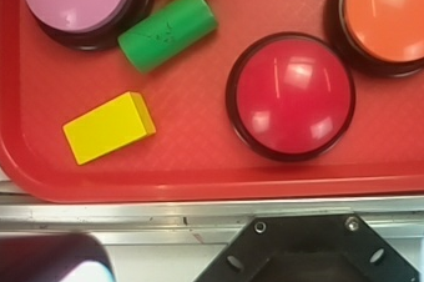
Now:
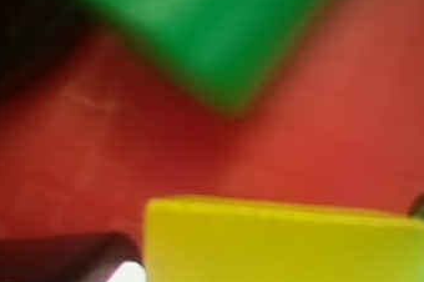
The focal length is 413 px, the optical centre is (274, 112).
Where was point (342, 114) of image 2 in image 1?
[178, 90]
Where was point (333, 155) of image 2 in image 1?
[171, 100]
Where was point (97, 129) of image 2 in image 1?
[112, 68]
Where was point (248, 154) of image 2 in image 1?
[148, 90]
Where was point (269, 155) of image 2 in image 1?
[154, 93]
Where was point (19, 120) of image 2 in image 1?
[93, 58]
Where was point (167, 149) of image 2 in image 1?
[128, 81]
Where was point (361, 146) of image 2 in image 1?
[180, 101]
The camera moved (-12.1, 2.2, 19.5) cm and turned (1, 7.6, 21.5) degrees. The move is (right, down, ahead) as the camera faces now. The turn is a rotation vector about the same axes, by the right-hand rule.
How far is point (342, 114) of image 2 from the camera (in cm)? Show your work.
Same point in image 1: (178, 90)
Lens distortion: small
Corrected for the turn = (178, 90) rotated by (-1, -7.6, -21.5) degrees = (119, 145)
Shift in x = 119 − 342 = -223 px
Pixels from centre = 119 − 274 = -155 px
Depth = (focal length × move right − pixels from centre × move ahead) ÷ shift = (413 × (-12.1) − (-155) × 19.5) ÷ (-223) = (-4997.3 − (-3022.5)) ÷ (-223) = -1974.8 ÷ (-223) = 8.9 cm
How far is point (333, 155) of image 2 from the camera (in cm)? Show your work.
Same point in image 1: (171, 100)
Lens distortion: small
Corrected for the turn = (171, 100) rotated by (-1, -7.6, -21.5) degrees = (116, 157)
Shift in x = 116 − 333 = -217 px
Pixels from centre = 116 − 274 = -158 px
Depth = (focal length × move right − pixels from centre × move ahead) ÷ shift = (413 × (-12.1) − (-158) × 19.5) ÷ (-217) = (-4997.3 − (-3081)) ÷ (-217) = -1916.3 ÷ (-217) = 8.8 cm
